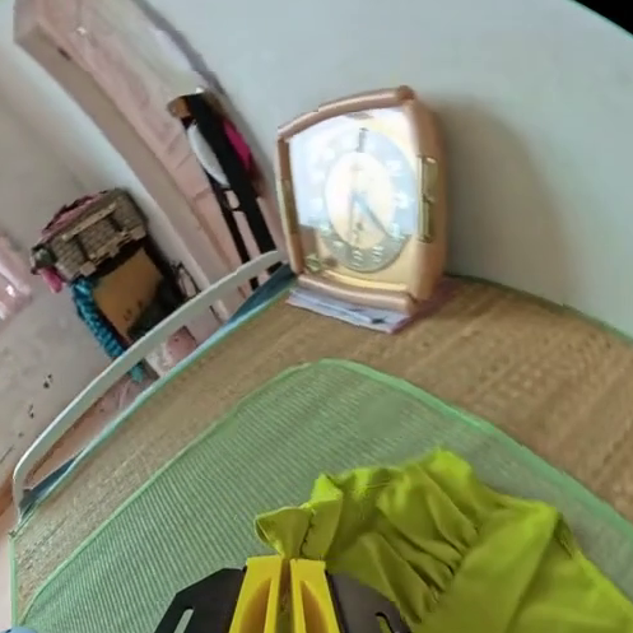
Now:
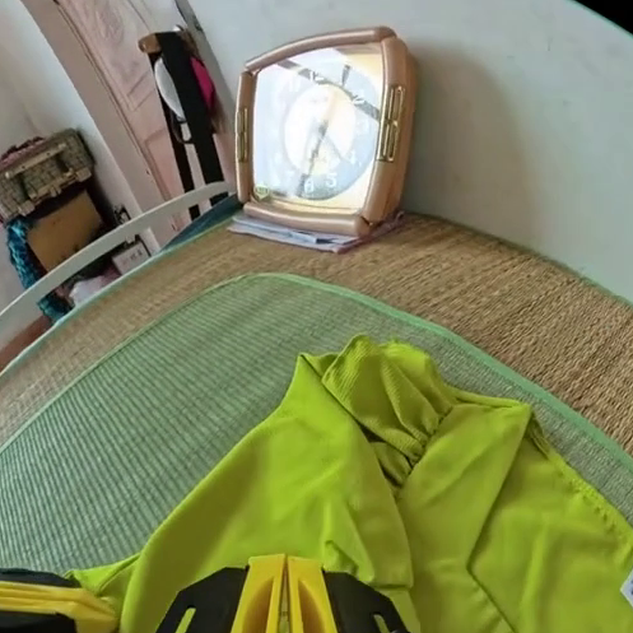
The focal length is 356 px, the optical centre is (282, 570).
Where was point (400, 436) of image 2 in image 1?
[443, 548]
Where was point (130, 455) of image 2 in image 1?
[224, 547]
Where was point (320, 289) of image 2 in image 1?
[377, 381]
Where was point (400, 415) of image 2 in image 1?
[442, 530]
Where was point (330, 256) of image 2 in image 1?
[384, 338]
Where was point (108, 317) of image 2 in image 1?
[188, 399]
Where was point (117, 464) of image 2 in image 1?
[214, 554]
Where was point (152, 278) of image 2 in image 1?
[223, 358]
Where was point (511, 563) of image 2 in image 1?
out of view
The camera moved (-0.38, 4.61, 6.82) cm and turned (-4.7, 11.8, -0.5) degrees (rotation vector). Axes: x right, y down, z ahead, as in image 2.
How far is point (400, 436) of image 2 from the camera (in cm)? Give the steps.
In image 1: (443, 548)
Lens distortion: too large to triangulate
Depth ≈ 21.1 cm
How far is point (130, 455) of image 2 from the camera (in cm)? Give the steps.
In image 1: (224, 547)
Lens distortion: too large to triangulate
Depth ≈ 29.4 cm
